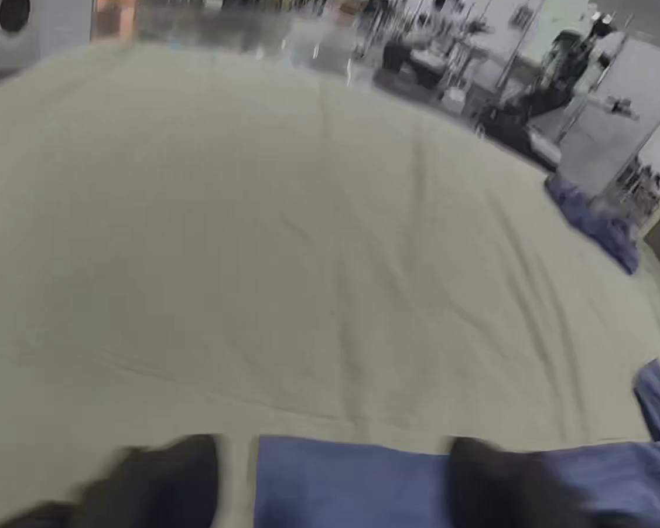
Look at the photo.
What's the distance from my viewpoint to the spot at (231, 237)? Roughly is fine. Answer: Roughly 242 millimetres from the viewpoint.
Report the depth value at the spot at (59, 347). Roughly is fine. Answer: Maybe 142 millimetres.
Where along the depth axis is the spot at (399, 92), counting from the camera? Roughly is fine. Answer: Depth: 2874 millimetres.
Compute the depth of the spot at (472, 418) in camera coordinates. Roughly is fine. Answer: 194 millimetres, roughly.
